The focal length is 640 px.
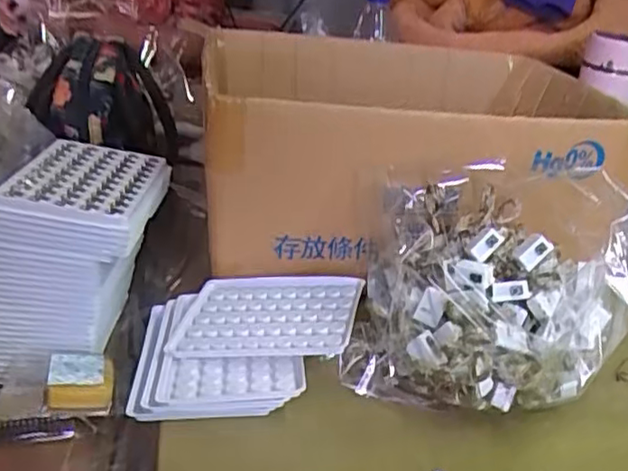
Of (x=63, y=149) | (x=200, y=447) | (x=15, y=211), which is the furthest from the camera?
(x=63, y=149)

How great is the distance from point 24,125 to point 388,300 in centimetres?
33.7

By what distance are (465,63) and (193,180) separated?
1.206 ft

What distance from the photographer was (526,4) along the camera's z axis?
2.649 ft

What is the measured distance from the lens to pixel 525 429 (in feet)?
1.412

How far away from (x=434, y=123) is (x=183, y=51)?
3.955 ft

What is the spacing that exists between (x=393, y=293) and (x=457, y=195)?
109 mm

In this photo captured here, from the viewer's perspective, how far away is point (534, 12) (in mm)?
817

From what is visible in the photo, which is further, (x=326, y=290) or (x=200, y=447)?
(x=326, y=290)

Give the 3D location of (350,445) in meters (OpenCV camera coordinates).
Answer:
(0.024, 0.135, 0.408)

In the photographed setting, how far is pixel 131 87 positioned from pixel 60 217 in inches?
13.31

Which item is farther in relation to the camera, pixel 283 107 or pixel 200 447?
pixel 283 107

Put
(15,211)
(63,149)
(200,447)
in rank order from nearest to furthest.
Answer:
(200,447), (15,211), (63,149)

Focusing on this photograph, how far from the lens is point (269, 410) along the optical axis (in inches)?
16.92

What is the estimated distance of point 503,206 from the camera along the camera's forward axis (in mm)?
515

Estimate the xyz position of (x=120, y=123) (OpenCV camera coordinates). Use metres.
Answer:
(-0.197, -0.116, 0.709)

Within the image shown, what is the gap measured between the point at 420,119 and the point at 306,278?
0.515 ft

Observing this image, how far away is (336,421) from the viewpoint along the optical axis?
0.426 metres

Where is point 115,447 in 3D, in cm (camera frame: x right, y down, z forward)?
(-13.3, 14.5, 45.6)

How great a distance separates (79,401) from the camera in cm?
46.3

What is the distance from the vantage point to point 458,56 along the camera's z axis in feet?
2.364

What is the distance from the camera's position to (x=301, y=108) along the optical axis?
0.483 m

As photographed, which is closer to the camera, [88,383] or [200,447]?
[200,447]
